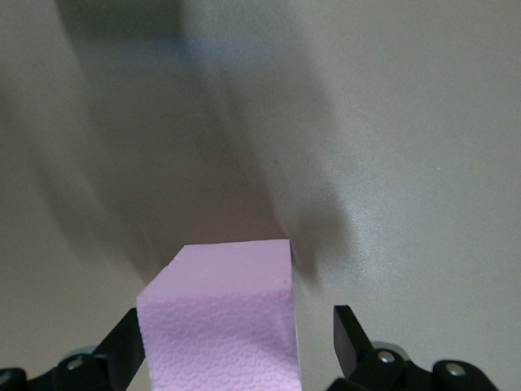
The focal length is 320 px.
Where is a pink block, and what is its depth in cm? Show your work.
Position in the image: (224, 318)
Endpoints: (138, 324), (293, 315)
Size in the image = √((293 − 138)² + (324 − 315)²) = 155 px
Real size ≈ 5.7 cm
Distance from the camera = focal length × real size / size in the image = 320 × 5.7 / 155 = 11.8 cm
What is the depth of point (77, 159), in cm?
17.1
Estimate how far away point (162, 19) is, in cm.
15.7
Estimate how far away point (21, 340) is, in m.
0.193
